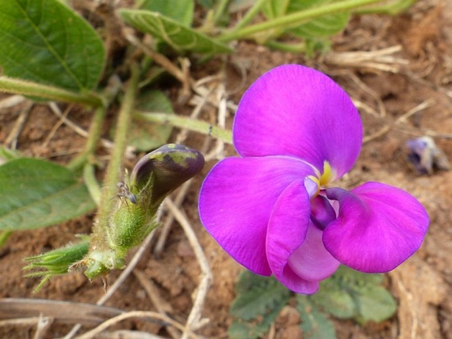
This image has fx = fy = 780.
**Question:** What's the length of the vector from the dry twig near (204, 268) to the broad green leaf near (172, 31), in cm? Round it. Number only.
**Answer:** 3

